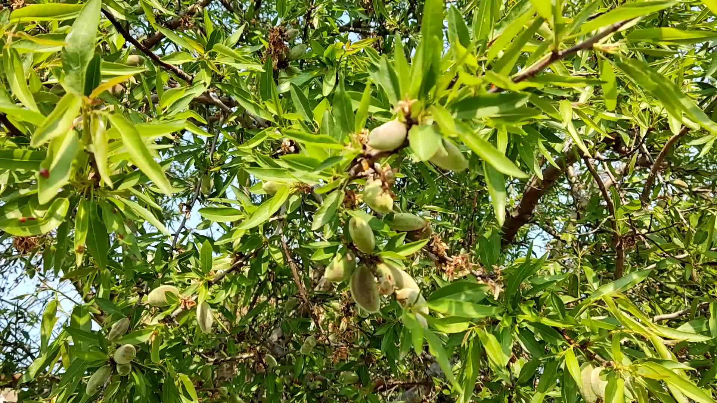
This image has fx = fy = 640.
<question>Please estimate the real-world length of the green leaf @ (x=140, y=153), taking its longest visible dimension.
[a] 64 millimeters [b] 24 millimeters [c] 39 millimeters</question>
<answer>[a] 64 millimeters</answer>
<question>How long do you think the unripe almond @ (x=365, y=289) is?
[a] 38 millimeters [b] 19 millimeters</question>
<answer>[a] 38 millimeters</answer>
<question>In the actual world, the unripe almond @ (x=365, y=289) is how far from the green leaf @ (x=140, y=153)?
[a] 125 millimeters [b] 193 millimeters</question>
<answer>[b] 193 millimeters</answer>
